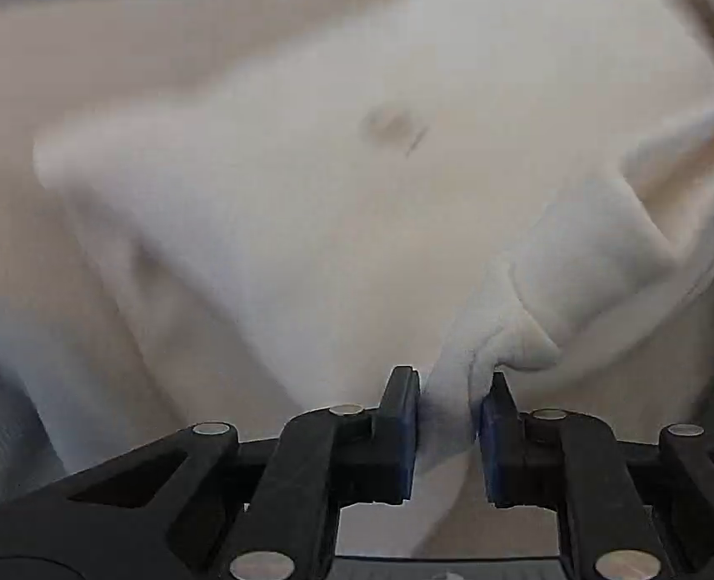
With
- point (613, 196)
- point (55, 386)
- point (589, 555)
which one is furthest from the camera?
point (55, 386)

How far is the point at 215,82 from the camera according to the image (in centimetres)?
27.5

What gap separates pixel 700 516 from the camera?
6.5cm

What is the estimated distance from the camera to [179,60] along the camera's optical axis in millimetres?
275

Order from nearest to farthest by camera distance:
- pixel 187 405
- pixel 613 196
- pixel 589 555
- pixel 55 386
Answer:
pixel 589 555 < pixel 613 196 < pixel 55 386 < pixel 187 405

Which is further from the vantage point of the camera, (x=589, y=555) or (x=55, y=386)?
(x=55, y=386)

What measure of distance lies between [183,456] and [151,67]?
23.6cm

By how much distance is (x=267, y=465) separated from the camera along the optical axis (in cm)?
8.8

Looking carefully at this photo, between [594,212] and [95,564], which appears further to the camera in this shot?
[594,212]

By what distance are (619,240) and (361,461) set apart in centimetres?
7.1

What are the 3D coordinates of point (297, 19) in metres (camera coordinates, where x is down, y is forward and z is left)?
(-0.135, 0.294, 0.033)

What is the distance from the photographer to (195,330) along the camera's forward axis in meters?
0.22

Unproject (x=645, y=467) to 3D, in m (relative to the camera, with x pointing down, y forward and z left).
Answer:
(0.026, 0.080, -0.040)

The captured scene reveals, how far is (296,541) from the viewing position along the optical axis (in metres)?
0.07

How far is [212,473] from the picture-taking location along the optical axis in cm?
8.1

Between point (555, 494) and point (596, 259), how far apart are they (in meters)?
0.06

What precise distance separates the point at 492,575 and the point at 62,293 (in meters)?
0.22

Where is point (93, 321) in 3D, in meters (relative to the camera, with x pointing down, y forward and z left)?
(0.013, 0.232, 0.104)

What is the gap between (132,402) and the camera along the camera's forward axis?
0.23 m

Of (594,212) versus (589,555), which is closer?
(589,555)

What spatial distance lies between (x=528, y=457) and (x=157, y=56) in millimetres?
259

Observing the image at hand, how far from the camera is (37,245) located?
0.24 meters

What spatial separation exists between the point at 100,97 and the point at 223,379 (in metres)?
0.14
